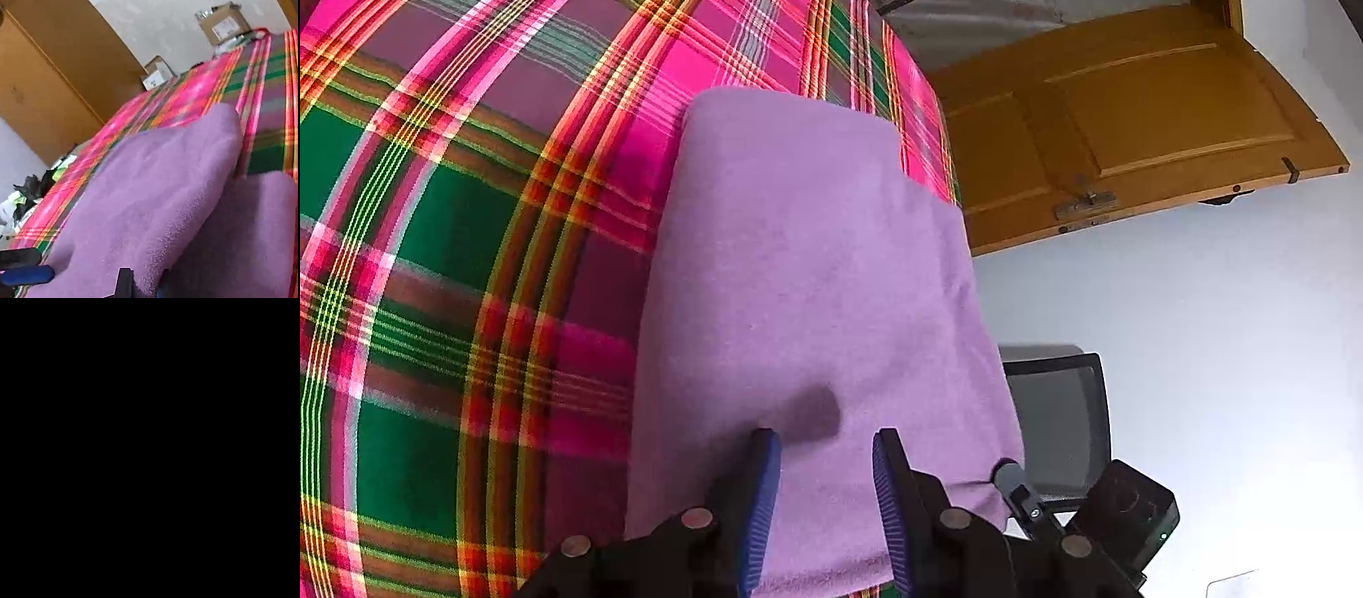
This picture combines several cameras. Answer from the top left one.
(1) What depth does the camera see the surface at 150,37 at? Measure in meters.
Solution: approximately 1.59m
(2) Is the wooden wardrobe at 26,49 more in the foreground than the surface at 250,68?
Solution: nope
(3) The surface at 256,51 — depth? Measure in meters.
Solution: approximately 0.53m
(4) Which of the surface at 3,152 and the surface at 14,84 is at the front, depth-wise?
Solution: the surface at 14,84
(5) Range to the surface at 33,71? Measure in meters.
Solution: approximately 1.35m
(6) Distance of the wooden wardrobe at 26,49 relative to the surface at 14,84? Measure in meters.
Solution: approximately 0.32m
